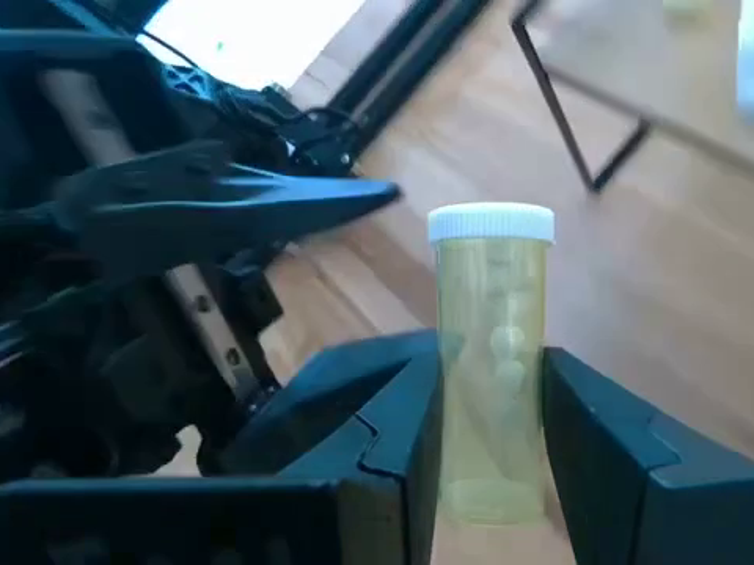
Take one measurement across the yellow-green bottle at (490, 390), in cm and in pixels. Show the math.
True size ≈ 6.5 cm
Endpoints: (490, 203), (490, 524)
Size in pixels = 524 - 203 = 321 px
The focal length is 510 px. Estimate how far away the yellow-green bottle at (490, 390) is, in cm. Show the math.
Distance from the camera = focal length * true size / size in pixels = 510 * 6.5 / 321 = 10.3 cm
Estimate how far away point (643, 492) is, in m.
0.060
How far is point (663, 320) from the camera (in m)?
0.347
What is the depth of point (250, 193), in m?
0.143
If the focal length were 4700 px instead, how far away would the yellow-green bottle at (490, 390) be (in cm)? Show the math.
Distance from the camera = focal length * true size / size in pixels = 4700 * 6.5 / 321 = 95.2 cm
